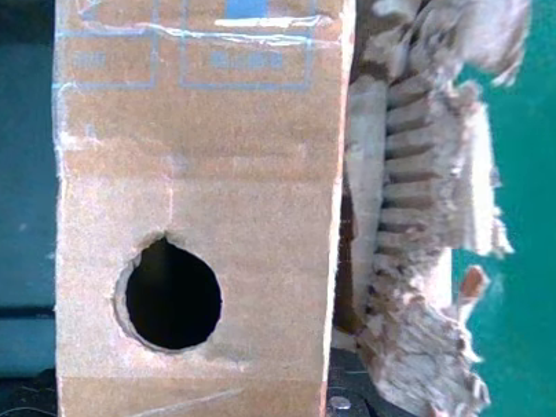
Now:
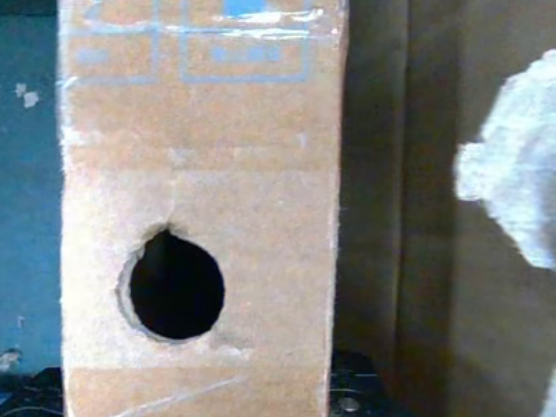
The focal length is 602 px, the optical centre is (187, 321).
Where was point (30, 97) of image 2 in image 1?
hidden
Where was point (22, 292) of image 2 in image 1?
hidden
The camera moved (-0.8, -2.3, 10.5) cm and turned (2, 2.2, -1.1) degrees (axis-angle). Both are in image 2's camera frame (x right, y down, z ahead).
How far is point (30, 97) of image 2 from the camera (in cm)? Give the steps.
Same point in image 1: hidden, so can't triangulate
Estimated depth ≈ 25.6 cm
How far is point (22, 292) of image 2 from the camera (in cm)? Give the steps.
Same point in image 1: hidden, so can't triangulate
Estimated depth ≈ 27.1 cm
